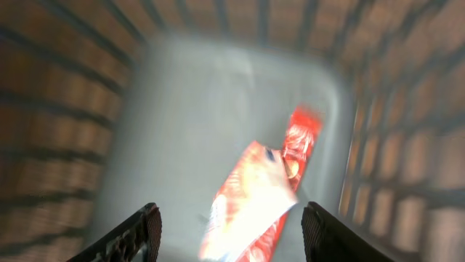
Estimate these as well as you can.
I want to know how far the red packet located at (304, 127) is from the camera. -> approx. 8.6 inches
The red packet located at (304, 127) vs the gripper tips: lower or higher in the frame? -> higher
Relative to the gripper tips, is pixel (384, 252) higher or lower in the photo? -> lower
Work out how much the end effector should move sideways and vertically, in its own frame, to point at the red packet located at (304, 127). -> 2.6 inches to the right, then 0.8 inches down
